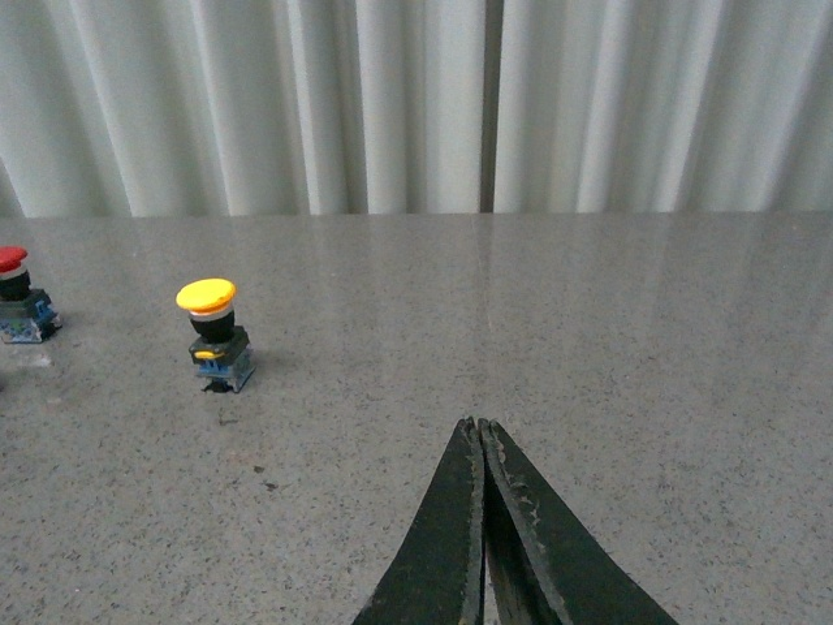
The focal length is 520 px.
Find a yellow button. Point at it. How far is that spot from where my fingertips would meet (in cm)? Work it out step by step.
Where the fingertips would meet: pixel (457, 435), depth ≈ 10.0 cm
Yellow button: pixel (210, 296), depth ≈ 34.5 cm
Forward = object depth - fingertip depth = 34.5 - 10.0 = 24.5 cm
Right of the fingertips ≈ -14.6 cm
Down from the fingertips ≈ -3.7 cm
Total distance = √(forward² + right² + down²) = √(24.5² + (-14.6)² + (-3.7)²) = 28.8 cm
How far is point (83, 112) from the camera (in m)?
0.703
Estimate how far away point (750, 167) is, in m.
0.712
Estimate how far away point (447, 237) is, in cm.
63.5
